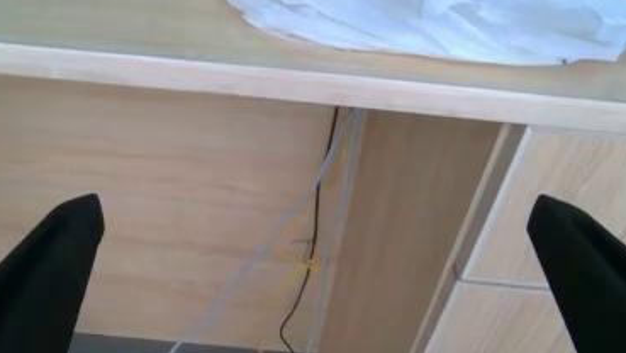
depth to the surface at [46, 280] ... 9.5 cm
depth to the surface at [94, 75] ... 27.4 cm
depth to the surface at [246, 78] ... 27.6 cm
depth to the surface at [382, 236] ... 58.5 cm
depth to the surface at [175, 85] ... 27.7 cm
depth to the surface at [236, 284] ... 97.3 cm
